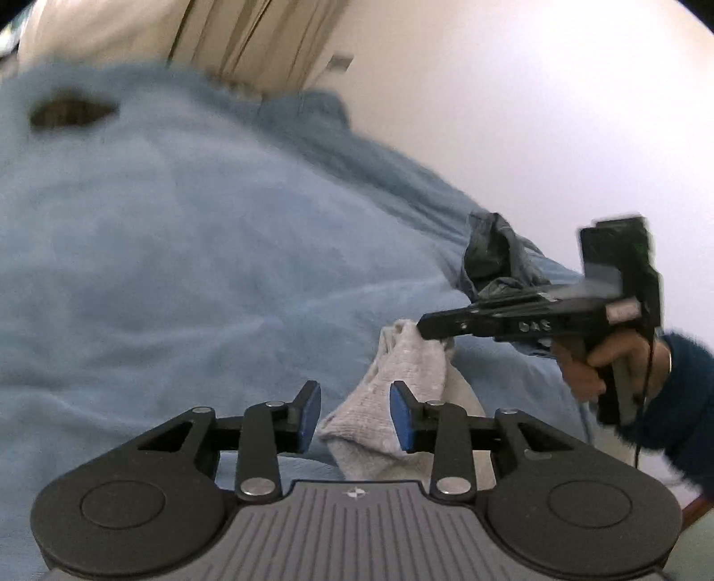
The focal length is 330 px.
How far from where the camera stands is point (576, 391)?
9.67 inches

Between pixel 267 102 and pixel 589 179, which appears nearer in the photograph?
pixel 589 179

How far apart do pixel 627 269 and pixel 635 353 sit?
78mm

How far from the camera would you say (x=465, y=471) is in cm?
6.5

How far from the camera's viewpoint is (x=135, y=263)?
0.798 ft

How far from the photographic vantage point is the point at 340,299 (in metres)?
0.301

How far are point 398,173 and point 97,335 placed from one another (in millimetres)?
964

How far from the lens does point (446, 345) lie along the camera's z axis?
10.19 inches

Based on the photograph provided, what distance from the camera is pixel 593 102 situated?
2.337 feet

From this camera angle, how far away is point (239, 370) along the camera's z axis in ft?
0.690

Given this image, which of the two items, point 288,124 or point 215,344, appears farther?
point 288,124

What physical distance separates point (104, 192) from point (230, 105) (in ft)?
3.606

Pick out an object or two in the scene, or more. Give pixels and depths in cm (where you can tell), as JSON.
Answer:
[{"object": "dark crumpled cloth", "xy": [496, 255], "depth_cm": 48.5}, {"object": "dark blue sleeve", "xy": [683, 389]}]

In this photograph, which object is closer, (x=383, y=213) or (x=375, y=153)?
(x=383, y=213)

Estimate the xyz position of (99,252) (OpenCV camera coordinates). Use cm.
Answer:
(-23.9, -5.3, 23.5)

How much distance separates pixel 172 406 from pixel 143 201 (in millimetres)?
278

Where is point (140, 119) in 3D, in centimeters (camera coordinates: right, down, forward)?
(-53.3, -46.4, 58.0)

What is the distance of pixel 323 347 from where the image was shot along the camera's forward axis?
0.250m
